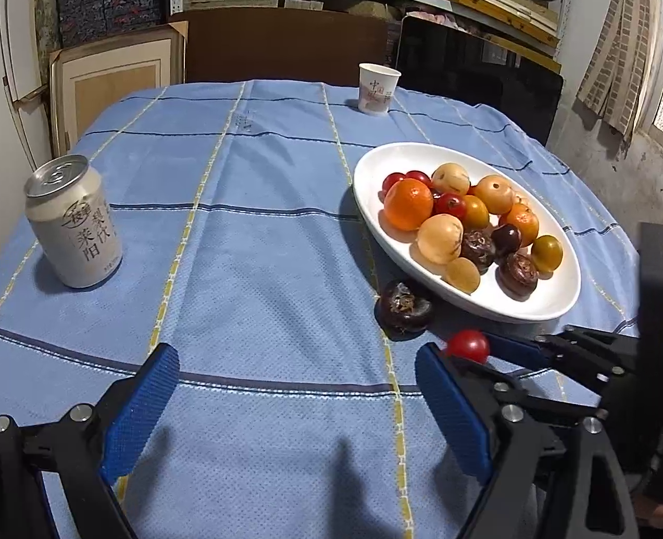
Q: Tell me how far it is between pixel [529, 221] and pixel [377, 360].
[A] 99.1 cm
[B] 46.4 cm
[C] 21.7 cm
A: [C] 21.7 cm
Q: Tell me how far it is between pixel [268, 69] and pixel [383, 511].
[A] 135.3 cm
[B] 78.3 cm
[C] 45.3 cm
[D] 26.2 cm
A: [A] 135.3 cm
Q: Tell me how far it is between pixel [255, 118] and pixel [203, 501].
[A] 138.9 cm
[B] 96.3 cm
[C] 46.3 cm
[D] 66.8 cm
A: [C] 46.3 cm
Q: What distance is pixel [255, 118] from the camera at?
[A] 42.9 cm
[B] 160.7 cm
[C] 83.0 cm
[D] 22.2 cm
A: [A] 42.9 cm
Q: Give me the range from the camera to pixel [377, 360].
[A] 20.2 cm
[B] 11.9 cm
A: [A] 20.2 cm
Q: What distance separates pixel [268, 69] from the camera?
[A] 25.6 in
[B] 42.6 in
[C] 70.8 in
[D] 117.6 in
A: [B] 42.6 in
